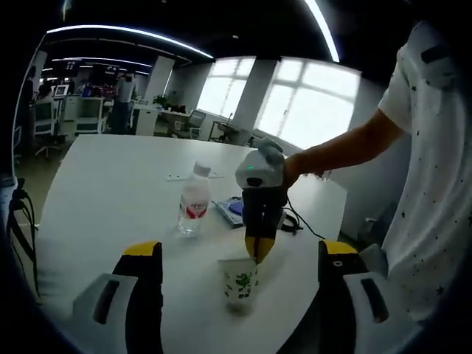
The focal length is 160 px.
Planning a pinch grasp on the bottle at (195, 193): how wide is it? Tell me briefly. Somewhere near 5.6 centimeters.
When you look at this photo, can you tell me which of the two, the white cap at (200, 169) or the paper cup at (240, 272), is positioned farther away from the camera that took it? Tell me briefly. Probably the white cap.
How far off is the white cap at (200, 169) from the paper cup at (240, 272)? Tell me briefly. Best guess: 19.1 centimeters.
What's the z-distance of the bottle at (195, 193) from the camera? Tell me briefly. Roughly 28.9 centimeters.
